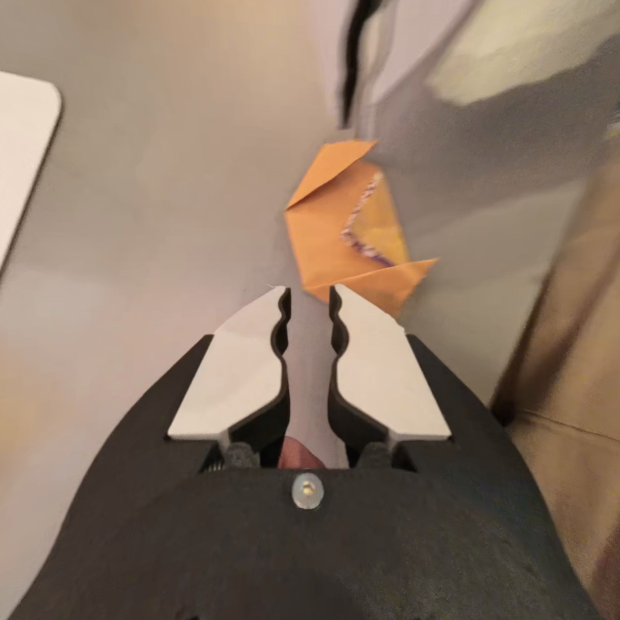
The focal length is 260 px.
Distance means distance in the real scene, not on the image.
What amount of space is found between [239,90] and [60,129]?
178 millimetres

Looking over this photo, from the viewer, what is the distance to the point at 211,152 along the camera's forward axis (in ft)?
0.67

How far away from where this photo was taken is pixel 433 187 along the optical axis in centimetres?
16.8

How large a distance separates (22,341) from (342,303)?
11.63 inches

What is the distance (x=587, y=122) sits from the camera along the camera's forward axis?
0.15 meters

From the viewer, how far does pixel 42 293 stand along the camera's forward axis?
0.23 metres

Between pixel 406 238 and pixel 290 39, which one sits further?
pixel 290 39

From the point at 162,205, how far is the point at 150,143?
5.6 centimetres

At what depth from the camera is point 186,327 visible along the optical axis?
0.20 metres

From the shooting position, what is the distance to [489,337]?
0.15m

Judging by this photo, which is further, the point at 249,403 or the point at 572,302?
the point at 572,302

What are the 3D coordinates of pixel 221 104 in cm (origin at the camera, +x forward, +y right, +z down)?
(20.6, -7.0, -16.3)

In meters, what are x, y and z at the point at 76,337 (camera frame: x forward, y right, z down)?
(0.218, -0.196, 0.023)

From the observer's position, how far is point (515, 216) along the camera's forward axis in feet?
0.51

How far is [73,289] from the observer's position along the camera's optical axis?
0.731 feet

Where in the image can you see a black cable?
[350, 67]

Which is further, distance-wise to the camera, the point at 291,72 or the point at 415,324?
the point at 291,72
